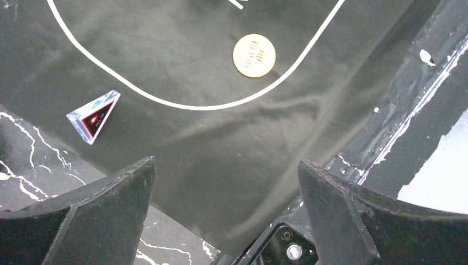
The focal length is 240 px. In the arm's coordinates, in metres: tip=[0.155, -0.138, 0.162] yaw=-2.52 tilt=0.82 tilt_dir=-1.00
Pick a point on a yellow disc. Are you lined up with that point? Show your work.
Yellow disc: pixel (254, 53)
Where the gripper would land, going straight down: (221, 141)
Error right in the picture: about 0.040 m
Error up in the picture: about 0.107 m
Picture right, in the arm's axes = (cos(yaw), sin(yaw)) = (cos(-2.52), sin(-2.52)) = (-0.813, -0.582)
Picture up, in the arm's axes = (-sin(yaw), cos(yaw)) = (0.582, -0.813)
Move = error right * picture right + error up * picture up = 0.040 * (-0.813, -0.582) + 0.107 * (0.582, -0.813) = (0.030, -0.110) m
Target = tip + move = (0.155, -0.138) + (0.030, -0.110) = (0.185, -0.248) m
Length of the move = sqrt(0.030^2 + (-0.110)^2) = 0.114 m
Lined up (within 0.02 m)? 0.114 >= 0.02, so no
